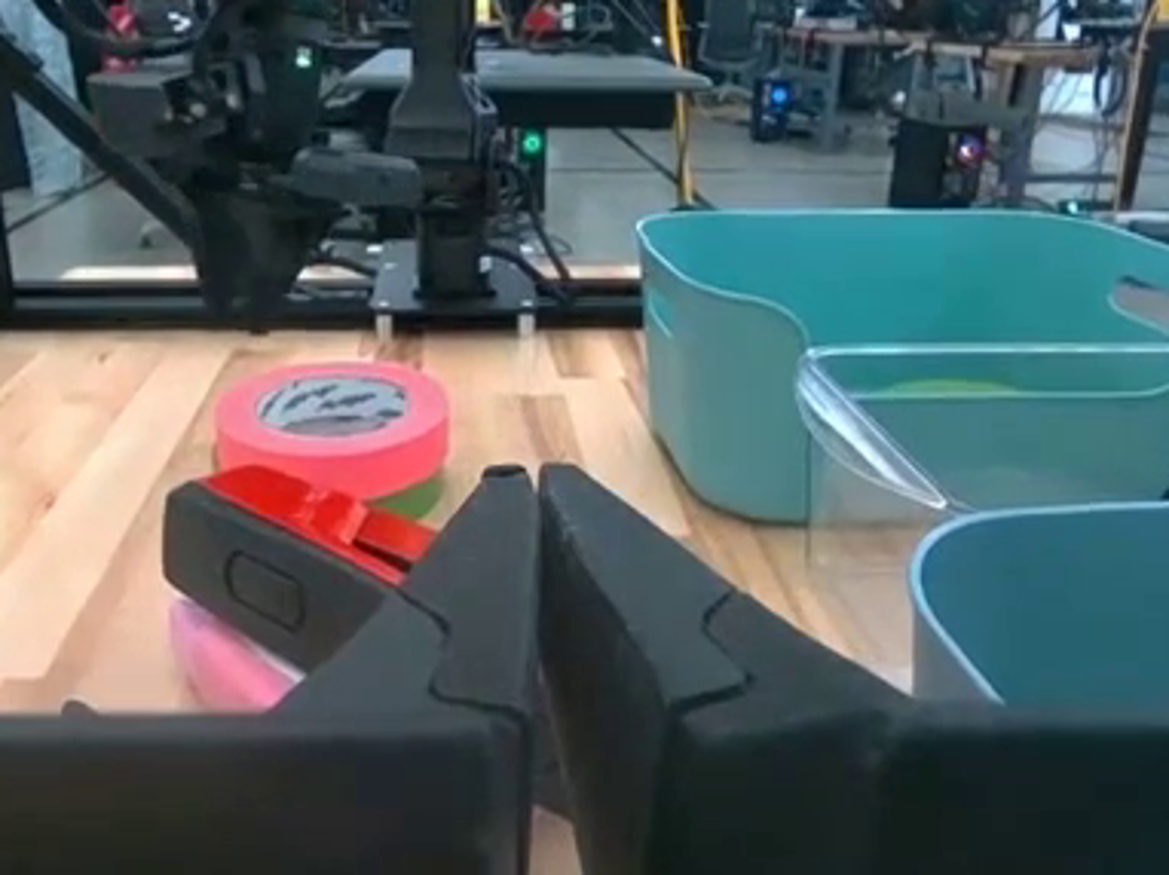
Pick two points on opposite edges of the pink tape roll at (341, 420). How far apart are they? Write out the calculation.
Actual size: about 11.2 cm
Edge pixels: (218, 429), (448, 429)
Size in the image = 448 - 218 = 230 px
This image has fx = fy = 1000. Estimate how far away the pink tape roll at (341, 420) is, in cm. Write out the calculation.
Distance = focal length * actual size / size in the image = 1000 * 11.2 / 230 = 48.7 cm
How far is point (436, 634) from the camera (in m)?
0.067
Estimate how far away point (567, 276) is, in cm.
81.3
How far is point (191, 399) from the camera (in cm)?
64.7
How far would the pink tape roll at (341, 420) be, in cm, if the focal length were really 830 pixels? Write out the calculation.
Distance = focal length * actual size / size in the image = 830 * 11.2 / 230 = 40.4 cm
